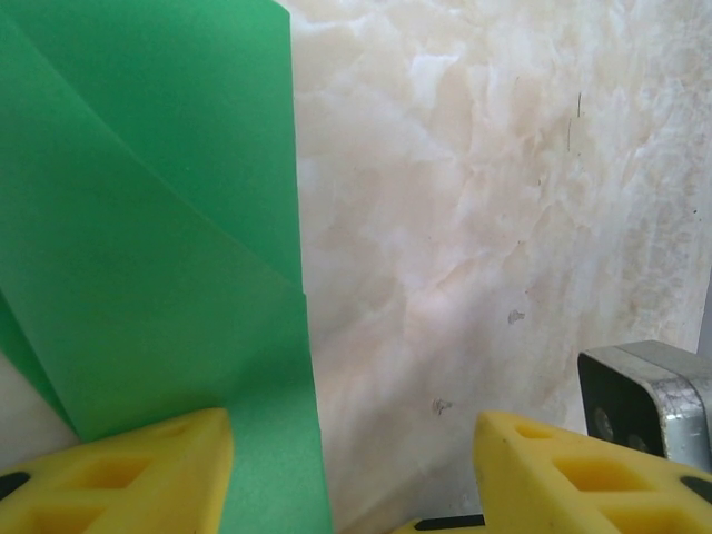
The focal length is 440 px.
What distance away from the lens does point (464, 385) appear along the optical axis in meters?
0.161

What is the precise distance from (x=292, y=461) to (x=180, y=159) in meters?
0.076

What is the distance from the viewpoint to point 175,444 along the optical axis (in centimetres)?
7.3

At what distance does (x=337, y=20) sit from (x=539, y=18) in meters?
0.096

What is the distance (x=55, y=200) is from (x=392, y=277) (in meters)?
0.082

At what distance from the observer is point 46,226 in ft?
0.217

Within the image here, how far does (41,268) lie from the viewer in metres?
0.067

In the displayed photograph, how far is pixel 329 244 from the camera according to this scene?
10.7 cm

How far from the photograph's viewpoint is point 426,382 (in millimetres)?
144

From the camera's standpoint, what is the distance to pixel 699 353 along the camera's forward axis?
526 millimetres

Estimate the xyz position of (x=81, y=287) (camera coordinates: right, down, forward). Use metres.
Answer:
(-0.044, 0.003, 0.071)

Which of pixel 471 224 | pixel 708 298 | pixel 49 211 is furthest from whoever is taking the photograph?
pixel 708 298

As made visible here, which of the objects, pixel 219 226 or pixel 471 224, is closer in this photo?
pixel 219 226

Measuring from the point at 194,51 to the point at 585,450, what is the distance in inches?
3.76

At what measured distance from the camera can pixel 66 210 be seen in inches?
2.65

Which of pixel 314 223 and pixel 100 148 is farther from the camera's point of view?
pixel 314 223

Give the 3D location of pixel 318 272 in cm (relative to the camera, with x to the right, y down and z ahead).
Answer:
(-0.7, 0.0, 10.6)

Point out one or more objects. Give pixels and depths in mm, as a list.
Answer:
- desk (501, 223): 159 mm
